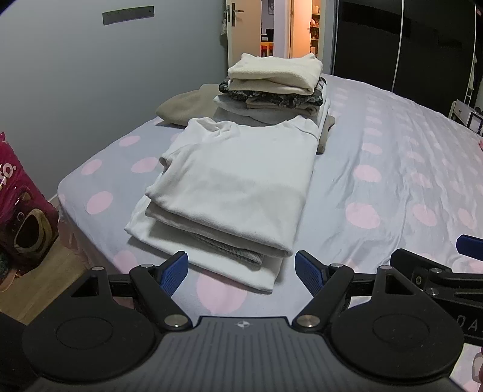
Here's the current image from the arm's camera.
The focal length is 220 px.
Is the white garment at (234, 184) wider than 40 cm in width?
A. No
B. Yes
A. No
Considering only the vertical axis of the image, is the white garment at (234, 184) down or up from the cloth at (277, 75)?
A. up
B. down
B. down
